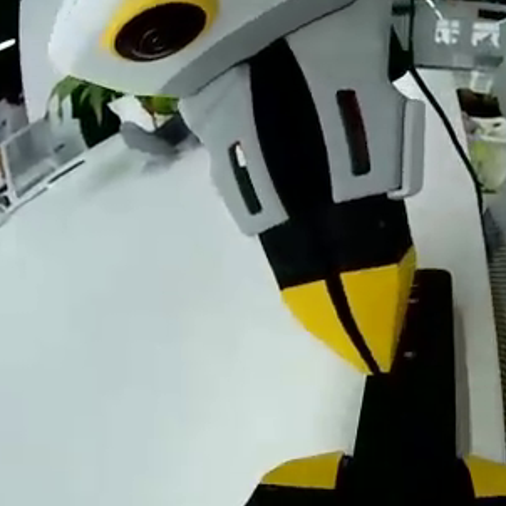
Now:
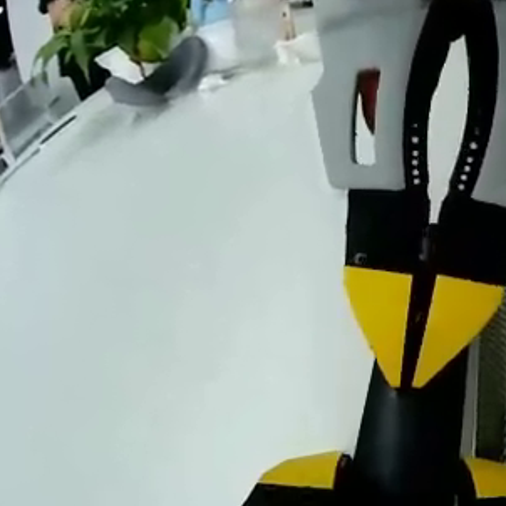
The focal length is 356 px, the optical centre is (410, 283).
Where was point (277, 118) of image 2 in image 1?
hidden
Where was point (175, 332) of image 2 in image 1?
[196, 351]
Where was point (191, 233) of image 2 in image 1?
[212, 267]
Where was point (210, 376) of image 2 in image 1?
[233, 390]
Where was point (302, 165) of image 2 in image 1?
hidden
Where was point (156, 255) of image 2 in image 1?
[176, 284]
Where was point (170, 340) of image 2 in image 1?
[191, 359]
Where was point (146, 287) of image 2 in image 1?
[166, 311]
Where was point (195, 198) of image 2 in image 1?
[213, 237]
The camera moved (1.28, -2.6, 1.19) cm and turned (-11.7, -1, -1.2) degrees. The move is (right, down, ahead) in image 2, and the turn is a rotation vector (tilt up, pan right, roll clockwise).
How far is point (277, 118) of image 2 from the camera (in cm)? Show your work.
Same point in image 1: hidden, so can't triangulate
Depth ≈ 31.5 cm
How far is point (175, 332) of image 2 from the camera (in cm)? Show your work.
Same point in image 1: (196, 351)
Lens distortion: too large to triangulate
Depth ≈ 15.9 cm
